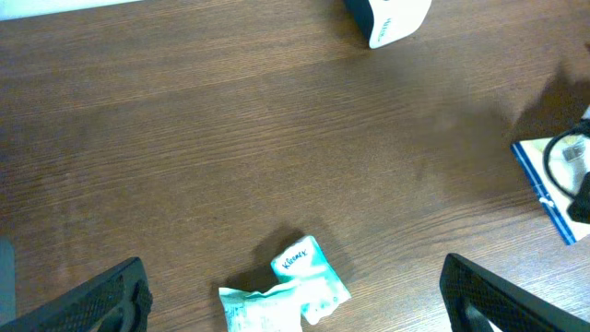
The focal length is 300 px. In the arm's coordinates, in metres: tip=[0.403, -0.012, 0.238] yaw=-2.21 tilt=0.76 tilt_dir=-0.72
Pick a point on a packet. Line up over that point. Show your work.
Packet: pixel (300, 264)
Spot straight below the gripper: (278, 262)
Gap right in the image ≈ 0.022 m
Gap up in the image ≈ -0.001 m
Image right, in the arm's axes = (cos(yaw), sin(yaw)) = (cos(-2.21), sin(-2.21)) = (-0.597, -0.803)
Image up, in the arm's axes = (-sin(yaw), cos(yaw)) = (0.803, -0.597)
Move = gap right × image right + gap up × image up = 0.022 × (-0.597, -0.803) + (-0.001) × (0.803, -0.597) = (-0.014, -0.017) m
New position = tip + move = (0.403, -0.012) + (-0.014, -0.017) = (0.389, -0.029) m
Distance to move = √((-0.014)² + (-0.017)²) = 0.022 m
Already lined up (within 0.02 m)? 0.022 ≥ 0.02, so no
